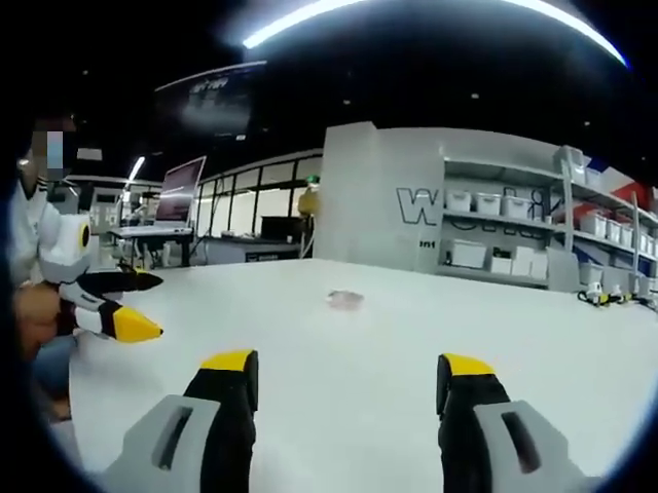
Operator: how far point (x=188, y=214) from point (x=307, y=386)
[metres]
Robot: 0.624
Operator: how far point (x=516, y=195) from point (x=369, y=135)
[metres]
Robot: 2.197
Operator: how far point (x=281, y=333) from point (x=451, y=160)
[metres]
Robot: 2.289
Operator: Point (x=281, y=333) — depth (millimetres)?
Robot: 289
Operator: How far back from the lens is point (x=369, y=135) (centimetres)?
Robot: 272.8
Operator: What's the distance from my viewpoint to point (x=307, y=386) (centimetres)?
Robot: 17.9
